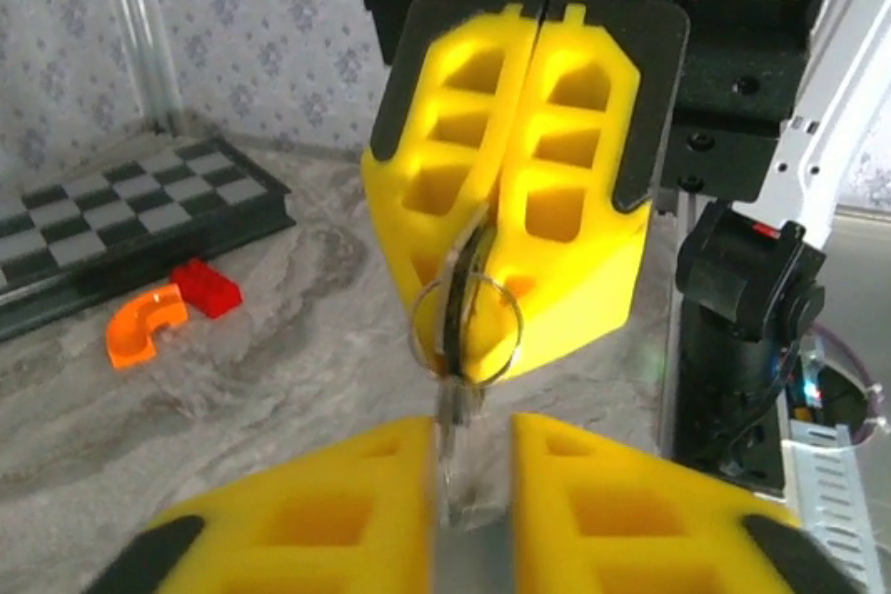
1. width of the red block? Round it. Use a full sentence.
From the image, the width of the red block is estimated at 4 centimetres.
2. Estimate the distance between the camera and the red block. Round it. Use a full sentence.
The camera's distance to the red block comes out to 57 centimetres.
